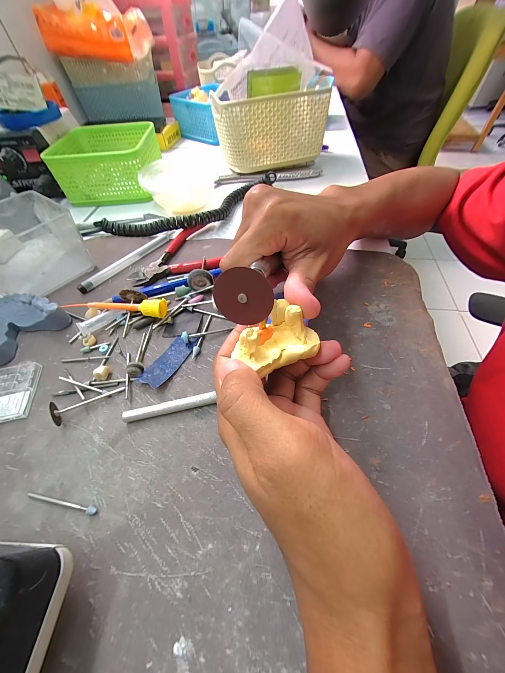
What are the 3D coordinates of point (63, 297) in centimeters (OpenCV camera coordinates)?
(-19.4, -4.0, 25.8)

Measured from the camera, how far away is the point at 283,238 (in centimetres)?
16.1

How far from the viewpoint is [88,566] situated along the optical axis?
13.1 centimetres

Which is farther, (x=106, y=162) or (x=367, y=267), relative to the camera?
(x=106, y=162)

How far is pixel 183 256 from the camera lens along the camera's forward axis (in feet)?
0.946

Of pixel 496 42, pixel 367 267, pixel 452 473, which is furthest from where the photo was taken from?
pixel 496 42

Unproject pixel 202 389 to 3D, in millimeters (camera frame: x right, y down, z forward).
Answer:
(-38, 40, 189)

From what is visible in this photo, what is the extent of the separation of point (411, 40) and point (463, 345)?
1.060 meters

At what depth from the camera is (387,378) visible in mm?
188

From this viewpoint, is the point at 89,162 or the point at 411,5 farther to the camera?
the point at 411,5

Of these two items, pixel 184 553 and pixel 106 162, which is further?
pixel 106 162

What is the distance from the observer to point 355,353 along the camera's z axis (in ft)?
0.660

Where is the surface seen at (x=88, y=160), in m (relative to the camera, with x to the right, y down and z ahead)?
(-0.211, -0.227, 0.322)

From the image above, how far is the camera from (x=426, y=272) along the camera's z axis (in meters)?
1.324

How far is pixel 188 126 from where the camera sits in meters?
0.501

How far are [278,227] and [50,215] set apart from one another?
286 millimetres

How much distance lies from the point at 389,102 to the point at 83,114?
89.1cm

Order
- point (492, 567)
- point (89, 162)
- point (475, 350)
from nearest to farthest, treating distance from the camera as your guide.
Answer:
point (492, 567), point (89, 162), point (475, 350)

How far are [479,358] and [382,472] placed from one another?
1.238 m

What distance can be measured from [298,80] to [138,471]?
0.510 meters

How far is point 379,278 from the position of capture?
0.255 metres

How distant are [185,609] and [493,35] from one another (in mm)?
1291

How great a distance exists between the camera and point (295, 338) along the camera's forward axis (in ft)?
0.480
